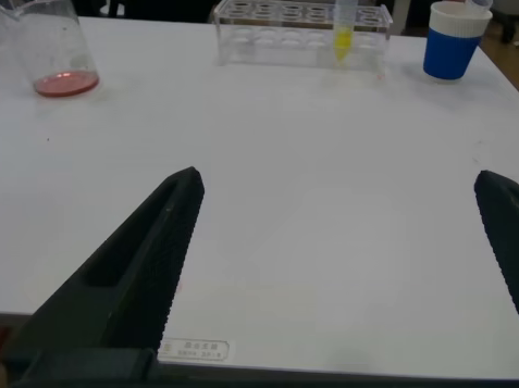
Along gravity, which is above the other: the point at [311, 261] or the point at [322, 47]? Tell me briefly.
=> The point at [322, 47] is higher.
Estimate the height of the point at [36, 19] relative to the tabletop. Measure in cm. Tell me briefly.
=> Its height is 9.0 cm.
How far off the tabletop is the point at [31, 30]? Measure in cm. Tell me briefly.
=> It's 8.0 cm up.
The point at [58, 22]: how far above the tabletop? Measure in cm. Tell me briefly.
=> It's 8.4 cm up.
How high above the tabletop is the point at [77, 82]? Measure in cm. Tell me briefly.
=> It's 1.7 cm up.
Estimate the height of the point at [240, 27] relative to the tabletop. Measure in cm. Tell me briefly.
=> Its height is 3.5 cm.
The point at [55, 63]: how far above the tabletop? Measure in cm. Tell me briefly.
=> Its height is 4.3 cm.
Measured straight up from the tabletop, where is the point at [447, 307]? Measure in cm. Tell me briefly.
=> Its height is 0.0 cm.
